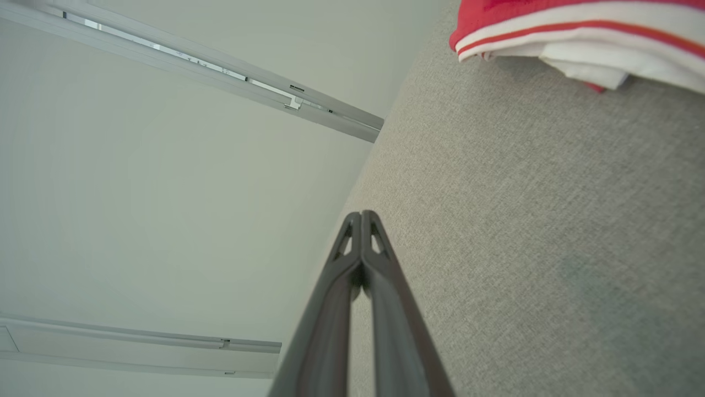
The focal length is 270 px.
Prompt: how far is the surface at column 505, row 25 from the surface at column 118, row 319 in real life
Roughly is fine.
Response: Approximately 1199 millimeters

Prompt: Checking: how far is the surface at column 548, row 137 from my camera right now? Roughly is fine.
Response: Approximately 143 millimeters

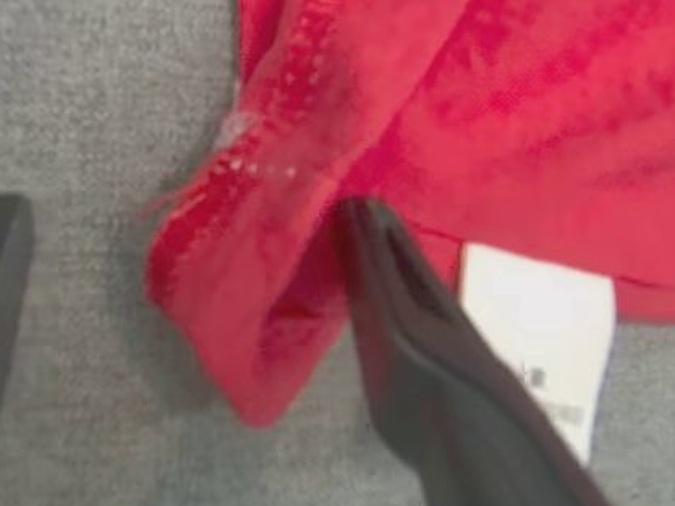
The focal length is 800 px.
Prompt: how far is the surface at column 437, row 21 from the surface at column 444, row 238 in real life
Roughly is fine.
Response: Approximately 32 millimeters

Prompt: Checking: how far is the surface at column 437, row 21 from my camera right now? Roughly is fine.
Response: Approximately 116 millimeters

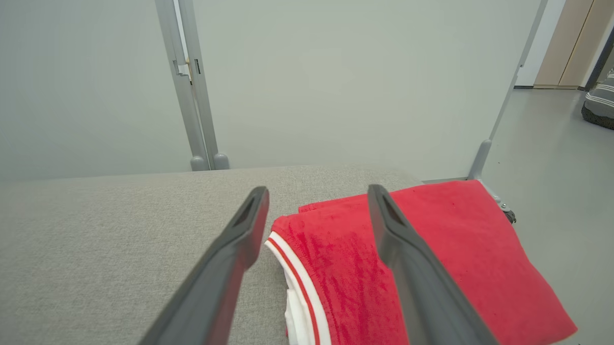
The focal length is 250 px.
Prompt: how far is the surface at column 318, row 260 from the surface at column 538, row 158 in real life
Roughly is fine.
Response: Approximately 1860 millimeters

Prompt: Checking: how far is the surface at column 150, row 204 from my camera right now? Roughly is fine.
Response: Approximately 319 millimeters

